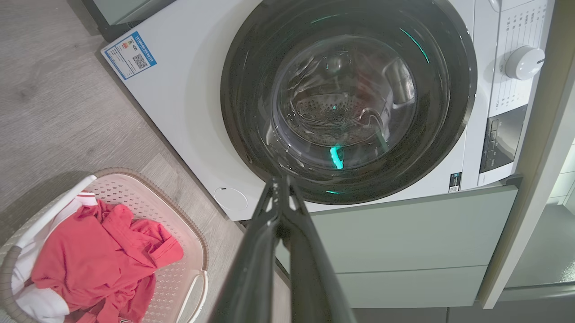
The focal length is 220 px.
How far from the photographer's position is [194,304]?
16.19 inches

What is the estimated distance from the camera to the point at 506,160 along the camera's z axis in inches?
18.74

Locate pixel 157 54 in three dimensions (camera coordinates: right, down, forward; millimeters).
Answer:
(-269, -210, 449)

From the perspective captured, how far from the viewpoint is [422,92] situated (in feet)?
1.326

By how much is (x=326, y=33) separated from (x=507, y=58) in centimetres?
31.2

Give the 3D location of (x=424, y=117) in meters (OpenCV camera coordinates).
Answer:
(0.272, -0.075, 0.427)

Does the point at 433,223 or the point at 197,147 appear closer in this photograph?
the point at 197,147

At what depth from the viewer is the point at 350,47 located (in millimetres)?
391

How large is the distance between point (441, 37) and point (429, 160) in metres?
0.244

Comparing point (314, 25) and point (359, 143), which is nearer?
point (314, 25)

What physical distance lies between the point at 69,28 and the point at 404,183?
2.672 feet

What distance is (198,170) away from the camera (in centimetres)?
64.6

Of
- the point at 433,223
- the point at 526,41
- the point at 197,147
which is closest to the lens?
the point at 526,41

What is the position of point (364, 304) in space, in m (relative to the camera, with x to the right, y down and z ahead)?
(0.410, 0.782, 1.123)

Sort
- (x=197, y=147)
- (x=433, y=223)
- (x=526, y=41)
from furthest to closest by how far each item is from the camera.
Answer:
(x=433, y=223) → (x=197, y=147) → (x=526, y=41)

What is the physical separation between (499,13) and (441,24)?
10.0 cm

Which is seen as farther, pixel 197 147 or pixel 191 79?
pixel 197 147

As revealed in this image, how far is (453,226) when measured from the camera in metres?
0.645

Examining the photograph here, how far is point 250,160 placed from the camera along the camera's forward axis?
53.5 centimetres

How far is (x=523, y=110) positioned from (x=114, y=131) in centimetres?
85.8

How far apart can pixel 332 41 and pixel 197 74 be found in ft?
0.918

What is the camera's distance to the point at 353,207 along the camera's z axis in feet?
2.142

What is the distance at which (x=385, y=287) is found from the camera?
96.2cm
